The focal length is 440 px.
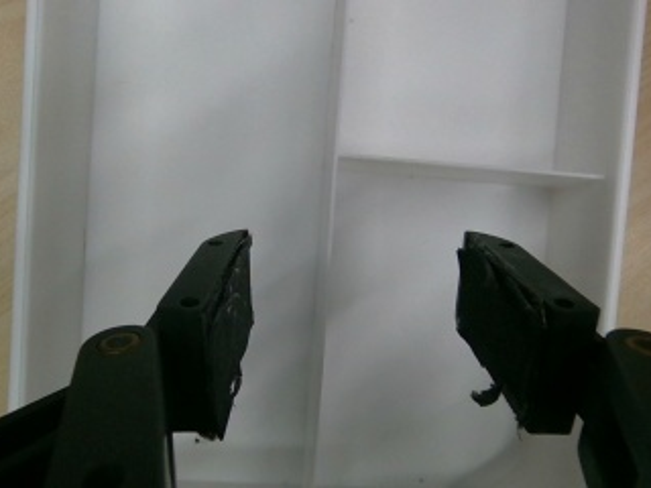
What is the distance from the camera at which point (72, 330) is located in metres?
0.14

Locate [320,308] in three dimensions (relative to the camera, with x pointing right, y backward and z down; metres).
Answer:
(-0.002, -0.145, 0.021)

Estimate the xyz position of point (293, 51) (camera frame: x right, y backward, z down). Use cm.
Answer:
(-1.0, -14.1, -6.2)

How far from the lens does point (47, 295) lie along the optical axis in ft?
0.42

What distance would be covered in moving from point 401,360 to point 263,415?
51mm

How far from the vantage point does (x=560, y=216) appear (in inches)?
5.97

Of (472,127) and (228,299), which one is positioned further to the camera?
(472,127)

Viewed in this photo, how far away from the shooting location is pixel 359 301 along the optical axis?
150 mm

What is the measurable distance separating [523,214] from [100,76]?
0.483 ft

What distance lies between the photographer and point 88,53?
0.447 ft

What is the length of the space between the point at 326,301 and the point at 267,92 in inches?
2.78

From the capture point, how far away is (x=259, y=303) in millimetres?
148

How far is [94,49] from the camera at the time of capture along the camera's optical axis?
5.37 inches

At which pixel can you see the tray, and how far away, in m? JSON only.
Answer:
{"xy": [214, 123], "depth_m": 0.142}

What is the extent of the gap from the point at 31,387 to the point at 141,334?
0.254 ft

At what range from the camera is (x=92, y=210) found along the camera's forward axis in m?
0.14
